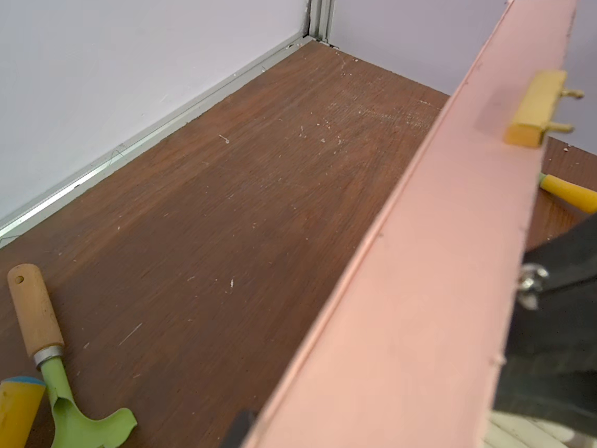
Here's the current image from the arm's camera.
Input: Quick check: fingertips to the wooden handle at pixel x=30, y=295, along the approach axis, how far, in inches?
Output: 6.6 inches
Input: How far do I shift left or right to line up with the wooden handle at pixel x=30, y=295, in inches?
Output: left 8.8 inches
